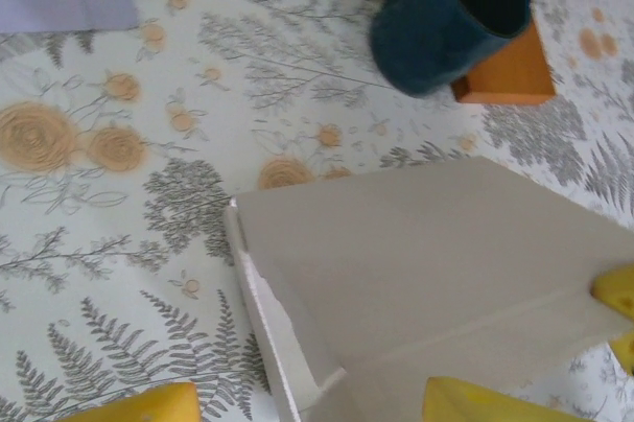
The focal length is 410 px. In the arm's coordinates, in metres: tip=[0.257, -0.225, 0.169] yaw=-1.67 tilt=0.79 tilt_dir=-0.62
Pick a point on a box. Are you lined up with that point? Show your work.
Box: at (437, 283)
Spot straight below the gripper: (187, 365)
Offset right in the picture ≈ 0.087 m
Offset up in the picture ≈ 0.037 m
Picture right, in the arm's axes = (cos(yaw), sin(yaw)) = (cos(-1.67), sin(-1.67)) = (-0.099, -0.995)
Picture up, in the arm's axes = (-sin(yaw), cos(yaw)) = (0.995, -0.099)
Move = offset right · picture right + offset up · picture up = 0.087 · (-0.099, -0.995) + 0.037 · (0.995, -0.099) = (0.028, -0.090) m
New position = tip + move = (0.257, -0.225) + (0.028, -0.090) = (0.285, -0.315) m
Distance to move = √(0.028² + (-0.090)²) = 0.094 m
Lined up (within 0.02 m)? 0.094 ≥ 0.02, so no
